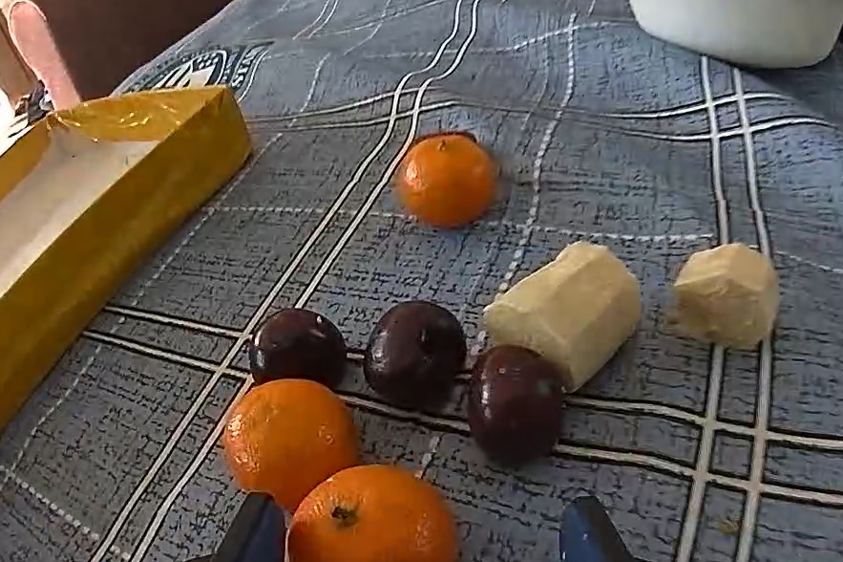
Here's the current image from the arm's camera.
[request] Scanning the photo from left to right, which object comes up first: the pale banana chunk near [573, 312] or the orange near [371, 545]?
[reply] the orange
[request] Which direction should the orange near [371, 545] be nudged, left or right, to bring it sideways toward the dark round fruit near [515, 402] in the picture?
[reply] right
[request] If a crop mistakenly cut the pale banana chunk out of the photo, which half was removed, left or right?
[reply] right
[request] Which of the orange near [371, 545] or the pale banana chunk sits with a smaller gap to the image's lower border?
[reply] the orange
